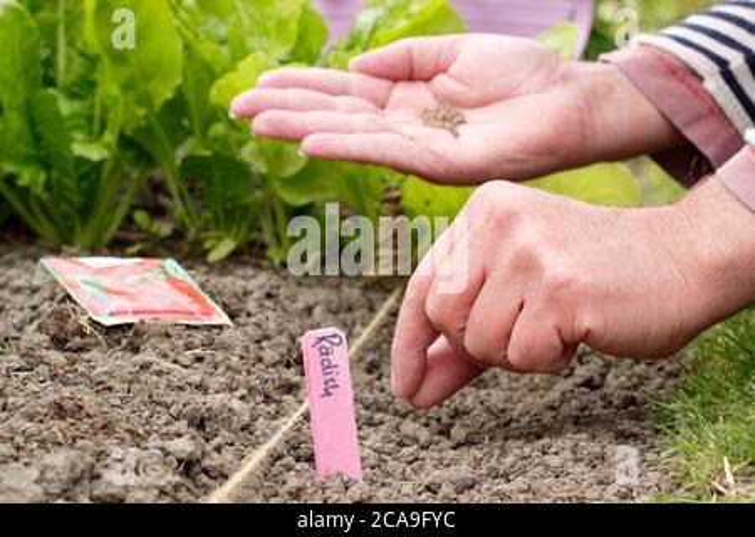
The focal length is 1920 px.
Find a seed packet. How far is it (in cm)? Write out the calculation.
Position in the image: (135, 291)
Endpoints: (37, 271), (230, 321)
Size in the image = √((230 − 37)² + (321 − 271)²) = 199 px
Physical size ≈ 10.5 cm
Depth = focal length × physical size / size in the image = 1920 × 10.5 / 199 = 101.3 cm
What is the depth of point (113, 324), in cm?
97.2
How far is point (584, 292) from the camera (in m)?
0.886
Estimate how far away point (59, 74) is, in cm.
122.9
